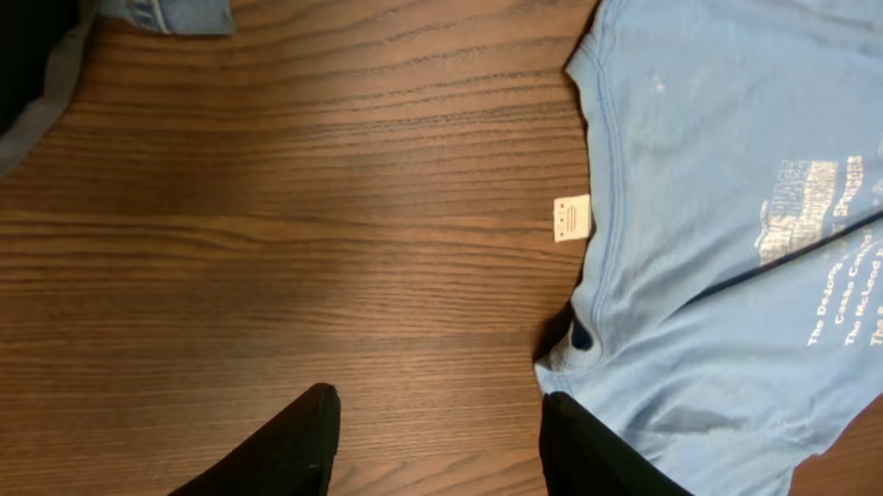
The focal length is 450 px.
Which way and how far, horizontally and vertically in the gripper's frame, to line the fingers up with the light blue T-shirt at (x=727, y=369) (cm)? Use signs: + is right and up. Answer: [21.6, -15.8]
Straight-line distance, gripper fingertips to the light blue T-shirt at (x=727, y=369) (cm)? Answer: 33.0
